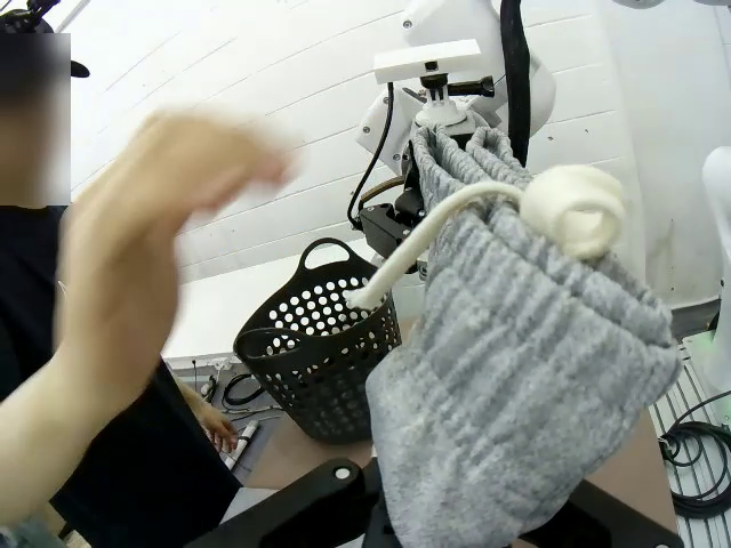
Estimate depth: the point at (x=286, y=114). 1.70m.
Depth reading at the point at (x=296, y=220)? 1.92m.
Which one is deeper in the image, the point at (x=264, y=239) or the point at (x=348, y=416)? The point at (x=264, y=239).
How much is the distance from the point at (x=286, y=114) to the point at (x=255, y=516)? 1.83m.
